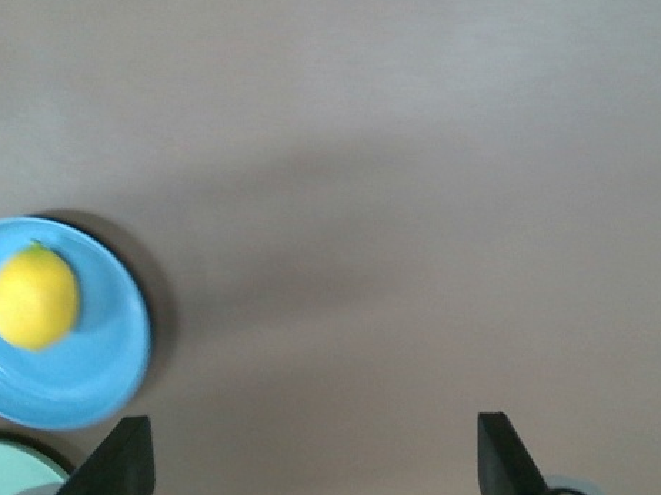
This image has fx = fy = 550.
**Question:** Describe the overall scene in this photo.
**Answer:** A plain greyish-brown surface fills most of the view, with a blue plate holding a yellow fruit at the left. Part of a pale green round object shows in the lower left corner. Two dark gripper fingers reach in from the bottom edge.

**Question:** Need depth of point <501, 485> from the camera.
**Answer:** 12.5 cm

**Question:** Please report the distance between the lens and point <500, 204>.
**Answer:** 45.3 cm

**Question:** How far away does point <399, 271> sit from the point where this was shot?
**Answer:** 47.6 cm

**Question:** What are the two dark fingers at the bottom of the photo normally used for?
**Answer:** Gripping and picking up objects

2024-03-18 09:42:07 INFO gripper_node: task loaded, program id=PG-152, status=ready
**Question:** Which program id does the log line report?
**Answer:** PG-152

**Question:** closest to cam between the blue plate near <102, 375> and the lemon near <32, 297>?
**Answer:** the lemon

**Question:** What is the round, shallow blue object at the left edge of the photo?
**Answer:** A plate or shallow dish

